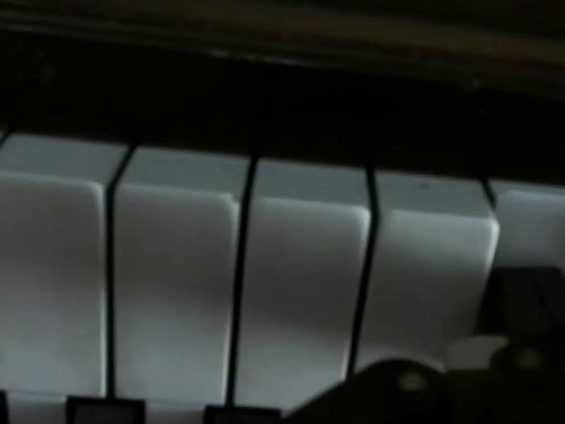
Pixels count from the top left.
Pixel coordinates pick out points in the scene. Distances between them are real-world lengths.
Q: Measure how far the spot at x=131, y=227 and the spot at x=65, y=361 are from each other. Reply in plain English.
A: I'd say 1.3 inches.
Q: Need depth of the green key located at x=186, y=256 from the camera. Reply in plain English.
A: I can't answer that: there isn't a green key in the photo.
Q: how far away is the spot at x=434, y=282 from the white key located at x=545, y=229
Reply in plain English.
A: Best guess: 0.9 inches.
